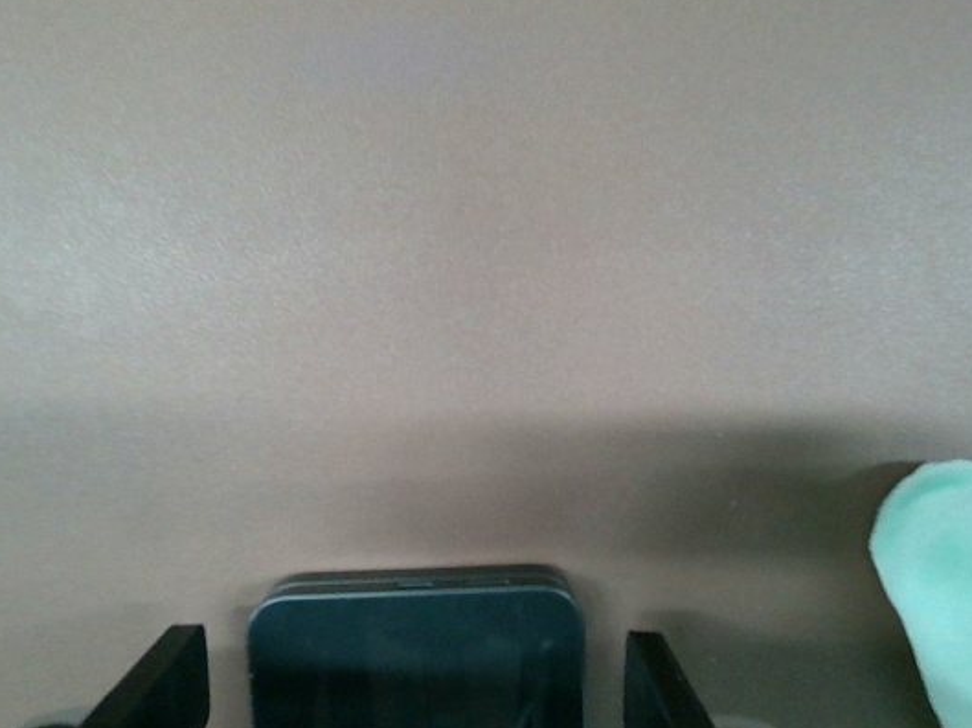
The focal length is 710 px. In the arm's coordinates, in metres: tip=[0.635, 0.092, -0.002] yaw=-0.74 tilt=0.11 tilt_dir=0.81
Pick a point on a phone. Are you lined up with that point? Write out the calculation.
Phone: pixel (418, 693)
Going straight down, the gripper lands at: (422, 647)
Gap right in the image ≈ -0.001 m
Gap up in the image ≈ -0.008 m
Image right, in the arm's axes = (cos(yaw), sin(yaw)) = (cos(-0.74), sin(-0.74)) = (0.738, -0.674)
Image up, in the arm's axes = (-sin(yaw), cos(yaw)) = (0.674, 0.738)
Move = gap right × image right + gap up × image up = -0.001 × (0.738, -0.674) + (-0.008) × (0.674, 0.738) = (-0.006, -0.005) m
Goal = tip + move = (0.635, 0.092) + (-0.006, -0.005) = (0.629, 0.087) m
Length of the move = √((-0.006)² + (-0.005)²) = 0.008 m
Lined up (within 0.02 m)? 0.008 < 0.02, so yes
